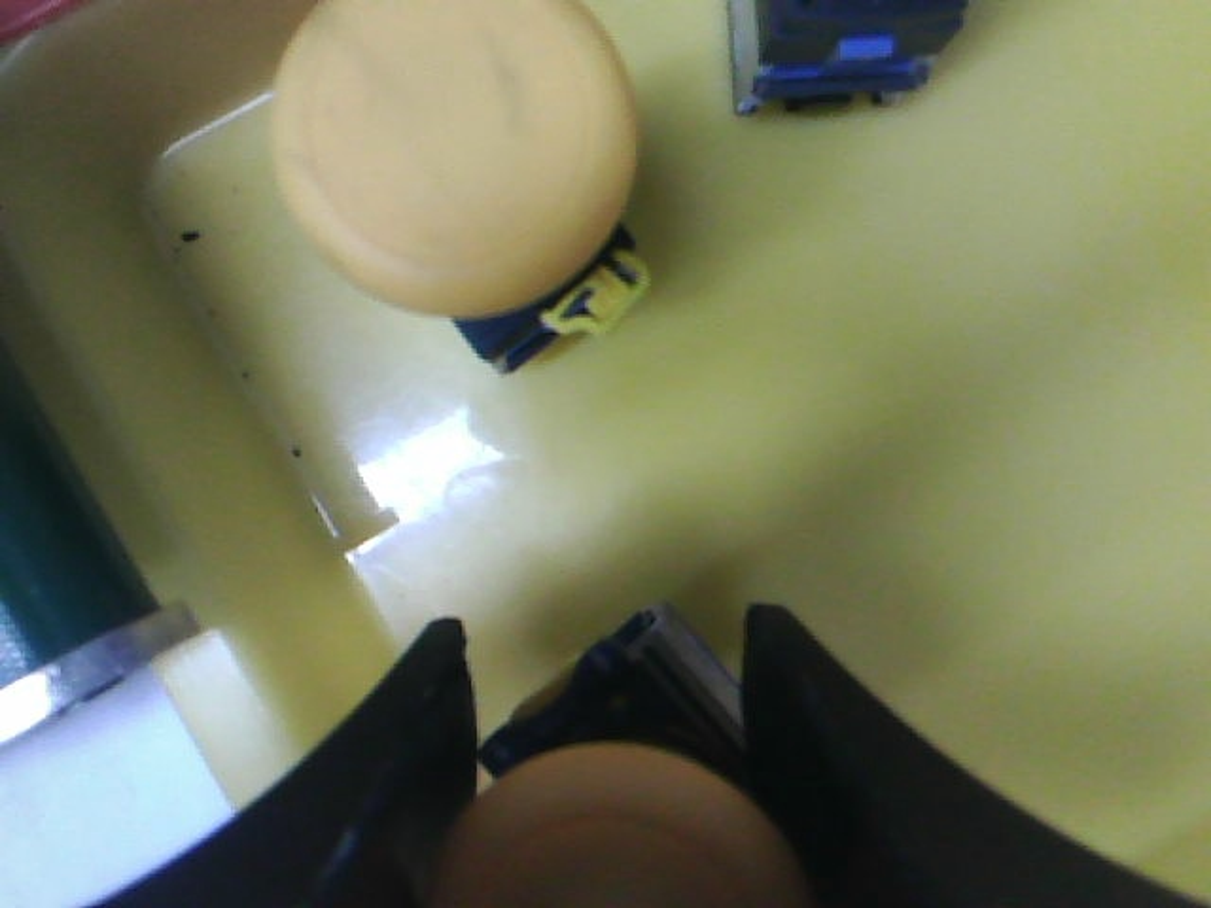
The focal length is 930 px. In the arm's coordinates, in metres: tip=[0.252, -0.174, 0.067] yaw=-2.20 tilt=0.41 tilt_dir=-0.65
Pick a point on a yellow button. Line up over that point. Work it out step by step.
Yellow button: at (456, 137)
Where the gripper would land: (623, 687)
Error right in the picture ≈ -0.016 m
Error up in the picture ≈ 0.060 m
Picture right, in the arm's axes = (cos(yaw), sin(yaw)) = (cos(-2.20), sin(-2.20)) = (-0.589, -0.808)
Picture up, in the arm's axes = (-sin(yaw), cos(yaw)) = (0.808, -0.589)
Move = error right × picture right + error up × picture up = -0.016 × (-0.589, -0.808) + 0.060 × (0.808, -0.589) = (0.058, -0.022) m
New position = tip + move = (0.252, -0.174) + (0.058, -0.022) = (0.310, -0.196) m
Length of the move = √(0.058² + (-0.022)²) = 0.062 m
Already lined up (within 0.02 m)? 0.062 ≥ 0.02, so no
